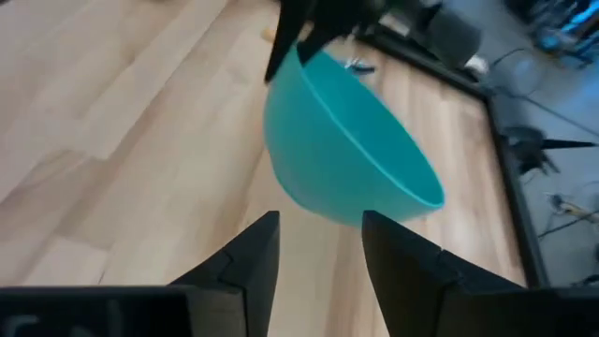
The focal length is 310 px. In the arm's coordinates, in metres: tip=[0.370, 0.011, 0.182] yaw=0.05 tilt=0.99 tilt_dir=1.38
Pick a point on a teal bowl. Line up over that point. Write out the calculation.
Teal bowl: pixel (352, 168)
Where the gripper would land: (231, 310)
Gap right in the image ≈ 0.027 m
Gap up in the image ≈ 0.045 m
Image right, in the arm's axes = (cos(yaw), sin(yaw)) = (cos(0.05), sin(0.05)) = (0.999, 0.050)
Image up, in the arm's axes = (-sin(yaw), cos(yaw)) = (-0.050, 0.999)
Move = gap right × image right + gap up × image up = 0.027 × (0.999, 0.050) + 0.045 × (-0.050, 0.999) = (0.025, 0.046) m
New position = tip + move = (0.370, 0.011) + (0.025, 0.046) = (0.395, 0.057) m
Distance to move = √(0.025² + 0.046²) = 0.052 m
Lined up already (within 0.02 m)? 0.052 ≥ 0.02, so no
